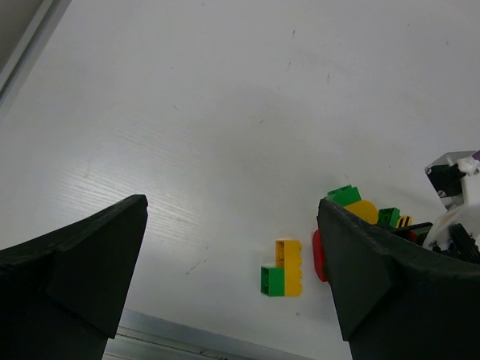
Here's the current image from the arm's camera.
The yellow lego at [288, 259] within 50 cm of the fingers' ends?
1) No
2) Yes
2) Yes
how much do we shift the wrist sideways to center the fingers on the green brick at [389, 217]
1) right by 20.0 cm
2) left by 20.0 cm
1) right by 20.0 cm
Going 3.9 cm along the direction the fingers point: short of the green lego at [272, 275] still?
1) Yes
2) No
1) Yes
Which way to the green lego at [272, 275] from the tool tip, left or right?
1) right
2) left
1) right
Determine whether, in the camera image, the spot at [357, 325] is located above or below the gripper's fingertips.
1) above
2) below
2) below
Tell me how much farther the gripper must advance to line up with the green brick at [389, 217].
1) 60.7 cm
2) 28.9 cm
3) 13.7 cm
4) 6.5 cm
3) 13.7 cm
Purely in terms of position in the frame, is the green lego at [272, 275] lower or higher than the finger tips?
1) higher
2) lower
2) lower
